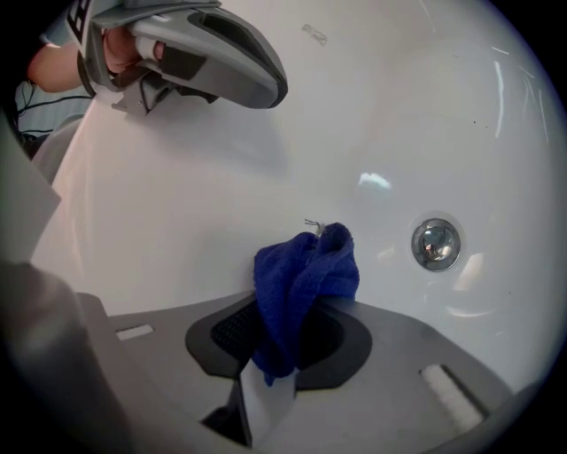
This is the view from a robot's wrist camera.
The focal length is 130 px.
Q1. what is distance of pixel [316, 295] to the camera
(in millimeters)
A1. Approximately 78 mm.

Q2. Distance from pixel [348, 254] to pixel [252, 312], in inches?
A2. About 3.1 in.

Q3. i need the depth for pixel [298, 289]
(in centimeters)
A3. Somewhere near 8.1 cm.

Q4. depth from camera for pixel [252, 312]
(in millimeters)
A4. Maybe 79 mm.

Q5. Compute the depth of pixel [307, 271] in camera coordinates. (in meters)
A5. Looks like 0.085 m.

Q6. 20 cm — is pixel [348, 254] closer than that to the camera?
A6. yes

